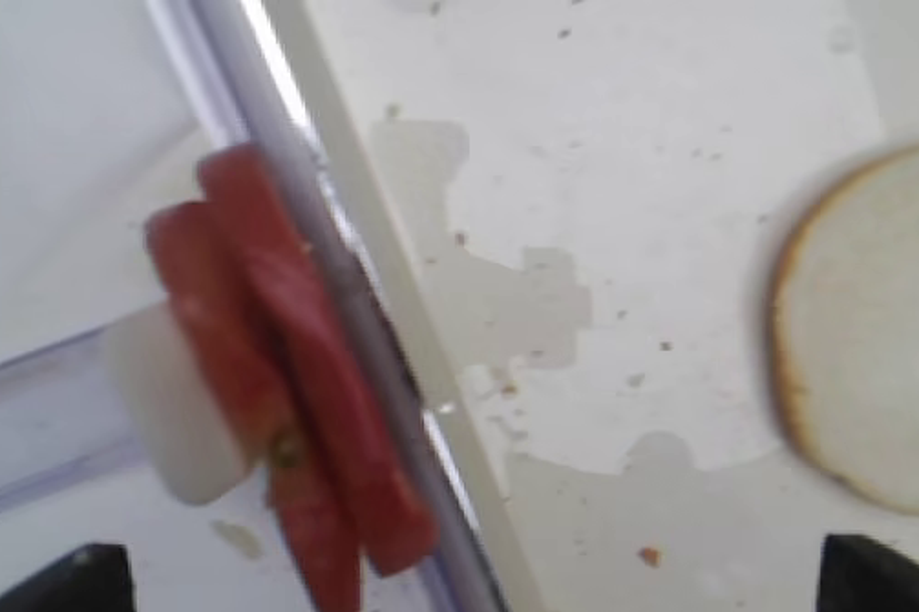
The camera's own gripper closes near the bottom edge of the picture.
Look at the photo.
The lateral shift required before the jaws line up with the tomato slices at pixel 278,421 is 3.7 centimetres left.
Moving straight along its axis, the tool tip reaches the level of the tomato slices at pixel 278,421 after 5.6 centimetres.
